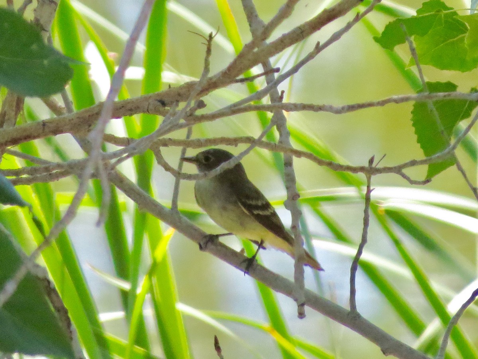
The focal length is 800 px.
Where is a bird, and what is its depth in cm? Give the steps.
Pixel: (240, 205)
Edge pixels: (191, 156), (317, 269)
Size in pixels = √((317 - 191)² + (269 - 156)²) = 169 px
Real size ≈ 12.5 cm
Depth = focal length × real size / size in pixels = 800 × 12.5 / 169 = 59.2 cm
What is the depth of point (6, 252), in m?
0.325
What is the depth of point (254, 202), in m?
0.601
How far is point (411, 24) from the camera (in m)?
0.392
